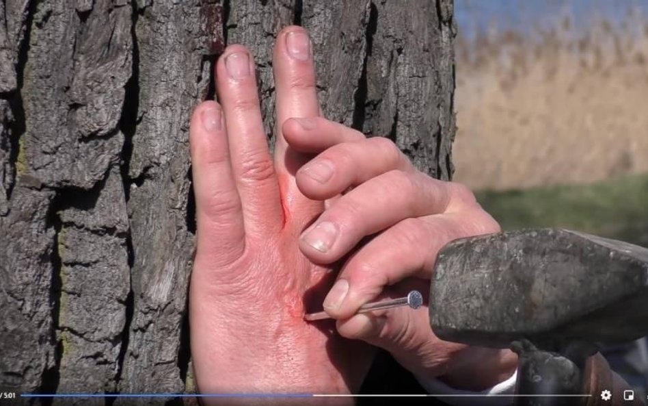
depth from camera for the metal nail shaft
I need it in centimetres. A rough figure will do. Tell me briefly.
Roughly 73 cm from the viewpoint.
